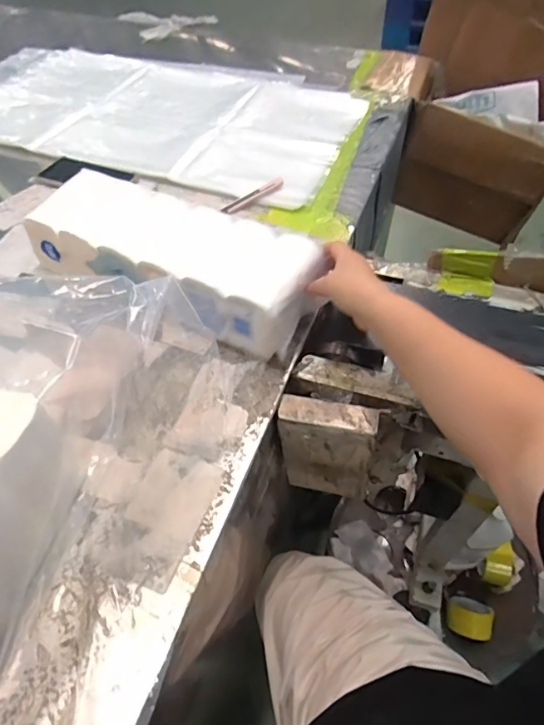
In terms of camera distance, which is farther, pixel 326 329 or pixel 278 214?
pixel 278 214

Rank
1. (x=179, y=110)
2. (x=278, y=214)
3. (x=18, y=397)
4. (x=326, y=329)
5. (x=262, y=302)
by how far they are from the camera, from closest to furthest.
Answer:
(x=18, y=397)
(x=262, y=302)
(x=326, y=329)
(x=278, y=214)
(x=179, y=110)

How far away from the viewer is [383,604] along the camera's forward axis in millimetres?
606

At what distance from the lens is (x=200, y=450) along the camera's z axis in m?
0.507

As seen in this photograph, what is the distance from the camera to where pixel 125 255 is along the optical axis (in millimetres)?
572

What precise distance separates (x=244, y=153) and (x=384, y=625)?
2.510ft

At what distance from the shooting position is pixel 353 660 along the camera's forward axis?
0.529 meters

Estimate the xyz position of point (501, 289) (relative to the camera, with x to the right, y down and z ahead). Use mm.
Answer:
(311, -99, 644)

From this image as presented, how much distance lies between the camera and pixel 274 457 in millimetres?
614

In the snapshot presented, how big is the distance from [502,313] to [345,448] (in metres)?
0.281

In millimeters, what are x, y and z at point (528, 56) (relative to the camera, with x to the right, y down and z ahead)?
(583, -694, 1080)

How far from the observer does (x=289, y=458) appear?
24.49 inches

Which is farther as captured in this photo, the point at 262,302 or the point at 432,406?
the point at 262,302

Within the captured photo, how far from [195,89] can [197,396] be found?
2.672 feet

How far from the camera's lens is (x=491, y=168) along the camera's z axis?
1.106 metres

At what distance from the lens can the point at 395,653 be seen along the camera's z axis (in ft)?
1.717

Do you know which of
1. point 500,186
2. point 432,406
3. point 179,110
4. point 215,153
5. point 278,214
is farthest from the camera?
point 500,186

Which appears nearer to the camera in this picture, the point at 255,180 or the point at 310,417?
the point at 310,417

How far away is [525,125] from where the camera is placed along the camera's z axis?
105.2 cm

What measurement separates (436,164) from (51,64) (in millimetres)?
954

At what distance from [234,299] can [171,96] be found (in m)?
0.727

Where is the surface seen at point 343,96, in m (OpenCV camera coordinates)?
(0.152, -0.564, 1.007)

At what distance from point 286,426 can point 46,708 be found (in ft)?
1.072
